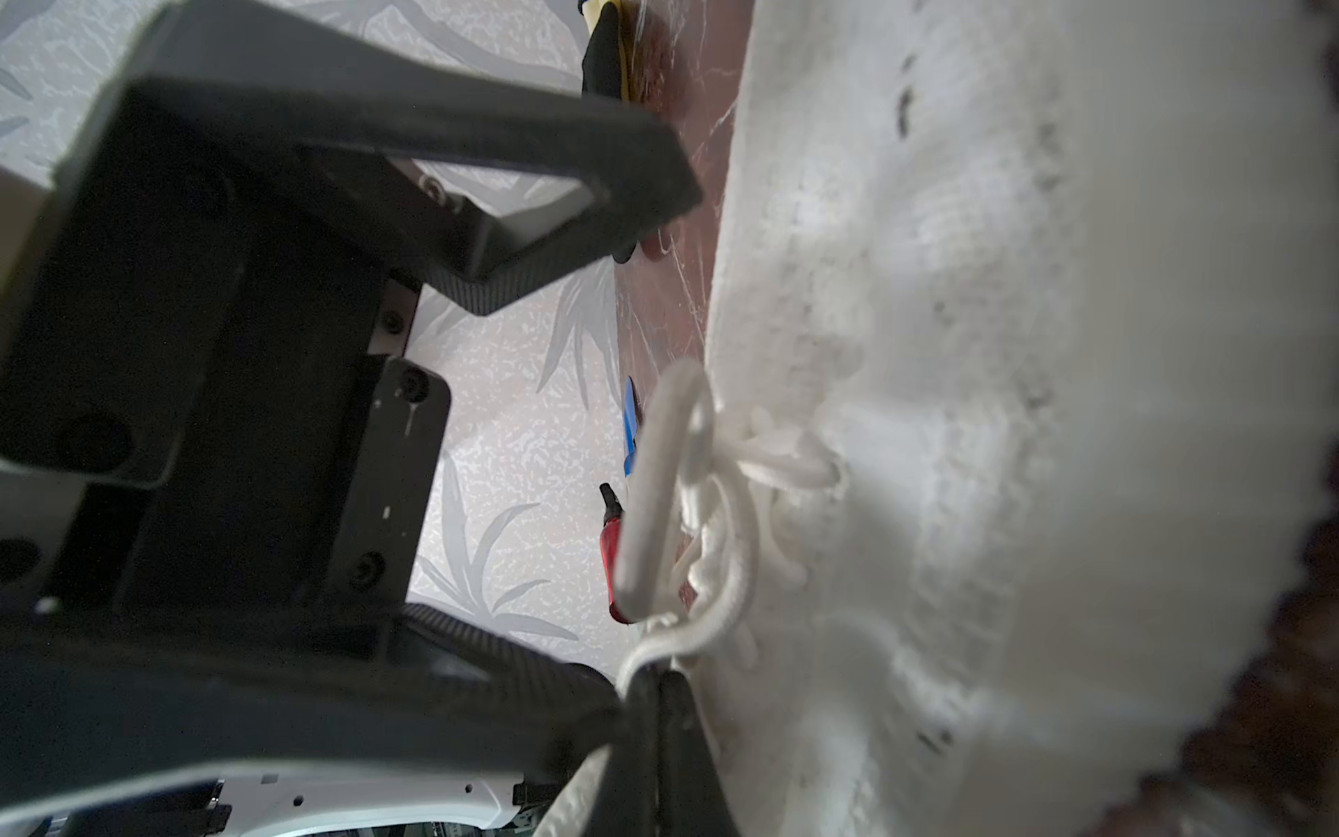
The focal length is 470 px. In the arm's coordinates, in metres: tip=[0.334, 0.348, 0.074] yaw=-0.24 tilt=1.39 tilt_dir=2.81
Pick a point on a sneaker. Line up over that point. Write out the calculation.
Sneaker: at (1015, 434)
Spot straight below the gripper: (714, 680)
Offset right in the image ~ 0.028 m
Offset up in the image ~ 0.061 m
Image right, in the arm's axes = (cos(yaw), sin(yaw)) = (cos(-0.24), sin(-0.24)) = (0.971, -0.238)
Image up, in the arm's axes = (-sin(yaw), cos(yaw)) = (0.238, 0.971)
Move = offset right * image right + offset up * image up = 0.028 * (0.971, -0.238) + 0.061 * (0.238, 0.971) = (0.042, 0.053) m
New position = tip + move = (0.334, 0.348) + (0.042, 0.053) = (0.376, 0.401) m
Length of the move = sqrt(0.042**2 + 0.053**2) = 0.068 m
Lined up before the move (within 0.02 m)? 0.068 >= 0.02, so no
